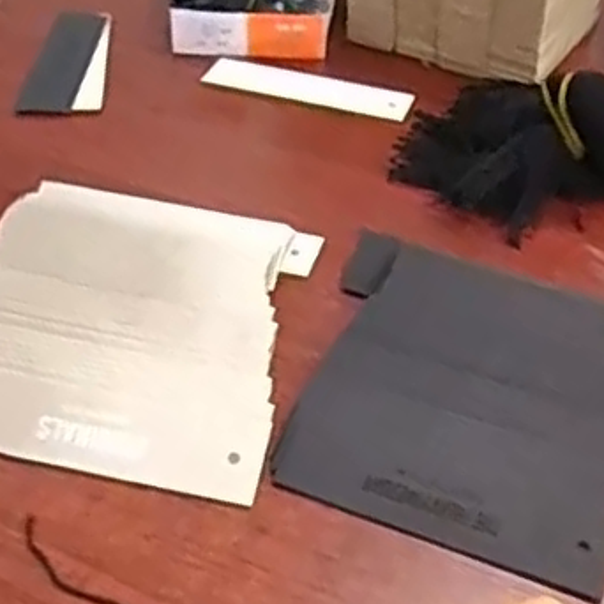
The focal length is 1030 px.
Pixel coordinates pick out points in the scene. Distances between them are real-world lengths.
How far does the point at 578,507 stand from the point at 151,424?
162mm

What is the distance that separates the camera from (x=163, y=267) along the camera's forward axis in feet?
1.501

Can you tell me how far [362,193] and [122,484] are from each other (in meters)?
0.221

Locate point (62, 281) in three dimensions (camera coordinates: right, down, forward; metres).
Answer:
(-0.102, -0.009, 0.450)

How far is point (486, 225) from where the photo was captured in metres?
0.516

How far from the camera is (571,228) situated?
515mm

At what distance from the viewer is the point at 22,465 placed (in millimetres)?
396

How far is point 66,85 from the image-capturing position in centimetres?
61.2

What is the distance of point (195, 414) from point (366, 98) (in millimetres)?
295

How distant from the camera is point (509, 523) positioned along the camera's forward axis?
0.368 meters

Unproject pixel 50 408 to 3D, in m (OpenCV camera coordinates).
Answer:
(-0.096, 0.041, 0.401)

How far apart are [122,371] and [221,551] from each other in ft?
0.284

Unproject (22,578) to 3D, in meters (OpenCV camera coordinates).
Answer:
(-0.095, 0.094, 0.358)

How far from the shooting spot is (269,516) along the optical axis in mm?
379

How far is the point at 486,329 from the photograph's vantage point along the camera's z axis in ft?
1.394

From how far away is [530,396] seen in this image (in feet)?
1.328

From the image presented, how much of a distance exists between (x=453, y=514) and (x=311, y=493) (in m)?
0.054
